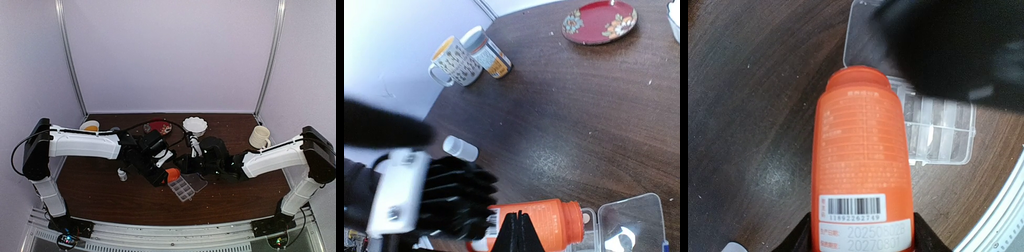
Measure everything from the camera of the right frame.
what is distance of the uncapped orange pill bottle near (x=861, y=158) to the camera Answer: 7.0 cm
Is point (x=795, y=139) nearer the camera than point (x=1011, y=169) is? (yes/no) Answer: yes
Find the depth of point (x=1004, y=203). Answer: 17.7 cm
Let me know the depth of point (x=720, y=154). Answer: 14.0 cm
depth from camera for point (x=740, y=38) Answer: 13.5 cm
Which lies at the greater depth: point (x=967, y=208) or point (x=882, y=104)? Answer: point (x=967, y=208)
